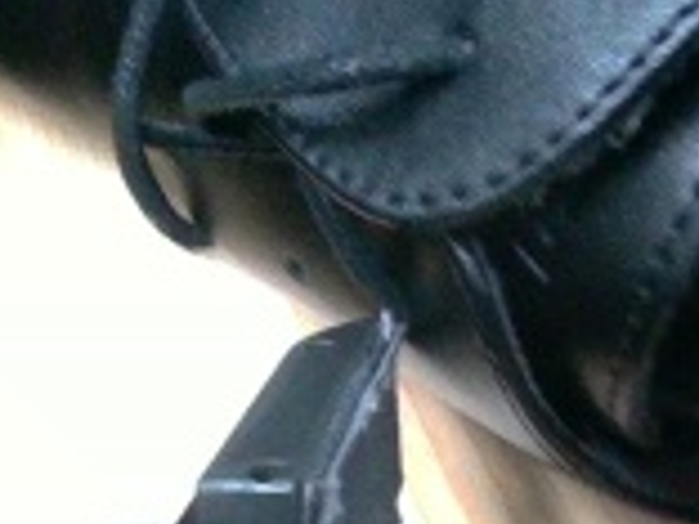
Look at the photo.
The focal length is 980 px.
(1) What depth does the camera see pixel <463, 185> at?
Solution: ~103 mm.
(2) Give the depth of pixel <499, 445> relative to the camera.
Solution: ~159 mm.
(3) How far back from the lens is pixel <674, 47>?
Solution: ~90 mm.
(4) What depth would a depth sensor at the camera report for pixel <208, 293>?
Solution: ~185 mm.
